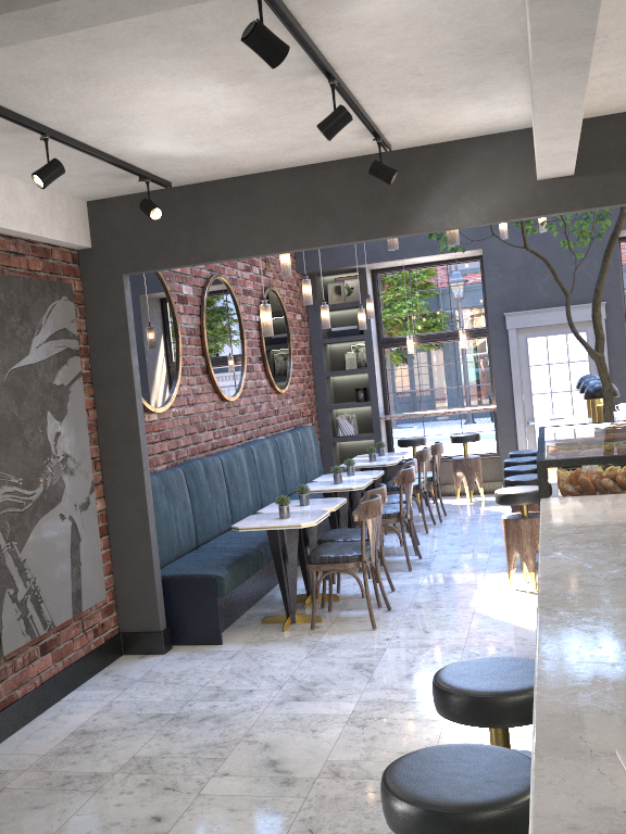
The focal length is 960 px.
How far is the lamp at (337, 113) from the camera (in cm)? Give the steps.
Edge pixels: (333, 79), (329, 141)
Real size ~ 26.2 cm
Size in the image = sqrt((333 - 329)**2 + (141 - 79)**2) = 62 px
Distance from the camera = focal length * real size / size in the image = 960 * 26.2 / 62 = 405.7 cm
